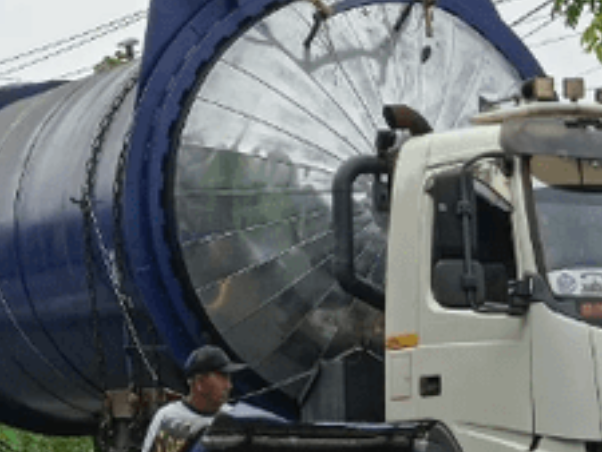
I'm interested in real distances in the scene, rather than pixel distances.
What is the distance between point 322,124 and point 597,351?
3760mm

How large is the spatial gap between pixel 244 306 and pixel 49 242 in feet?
7.55

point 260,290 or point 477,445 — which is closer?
point 477,445

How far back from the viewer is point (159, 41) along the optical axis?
45.2ft

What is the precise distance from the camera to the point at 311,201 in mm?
13157

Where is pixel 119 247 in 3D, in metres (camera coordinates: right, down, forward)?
(-1.12, 0.13, 13.82)

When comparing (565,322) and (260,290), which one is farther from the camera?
(260,290)

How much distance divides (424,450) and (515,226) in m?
1.26

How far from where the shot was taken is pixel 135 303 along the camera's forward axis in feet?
45.1

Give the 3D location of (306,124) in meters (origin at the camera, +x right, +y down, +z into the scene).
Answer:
(0.03, -0.60, 13.35)

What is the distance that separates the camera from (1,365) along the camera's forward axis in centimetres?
1648

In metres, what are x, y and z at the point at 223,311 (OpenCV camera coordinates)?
(-0.46, 0.51, 13.26)

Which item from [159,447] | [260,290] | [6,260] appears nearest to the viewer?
[159,447]

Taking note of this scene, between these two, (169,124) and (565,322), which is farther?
(169,124)

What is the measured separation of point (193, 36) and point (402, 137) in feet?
5.02

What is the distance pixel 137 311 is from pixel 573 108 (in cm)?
399

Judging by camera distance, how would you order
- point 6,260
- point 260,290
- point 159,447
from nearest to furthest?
point 159,447
point 260,290
point 6,260

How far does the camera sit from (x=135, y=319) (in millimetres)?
13899

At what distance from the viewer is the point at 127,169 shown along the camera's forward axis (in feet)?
44.7

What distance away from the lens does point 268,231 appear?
13197mm

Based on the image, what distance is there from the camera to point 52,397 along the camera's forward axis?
1637 centimetres

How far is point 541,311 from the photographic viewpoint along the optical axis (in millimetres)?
10181

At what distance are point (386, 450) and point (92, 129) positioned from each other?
550 centimetres
